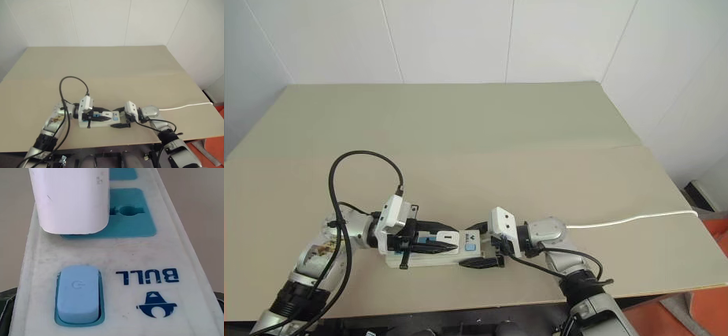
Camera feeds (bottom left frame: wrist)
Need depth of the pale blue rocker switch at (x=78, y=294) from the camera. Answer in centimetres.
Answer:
6.8 cm.
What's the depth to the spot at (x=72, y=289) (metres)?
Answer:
0.068 m.
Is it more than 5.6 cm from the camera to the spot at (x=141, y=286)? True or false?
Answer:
True.
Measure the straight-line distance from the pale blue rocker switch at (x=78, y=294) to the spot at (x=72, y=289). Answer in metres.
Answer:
0.002 m.
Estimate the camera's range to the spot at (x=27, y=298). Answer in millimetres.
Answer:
70 mm.
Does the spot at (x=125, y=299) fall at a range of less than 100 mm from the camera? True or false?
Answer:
True.
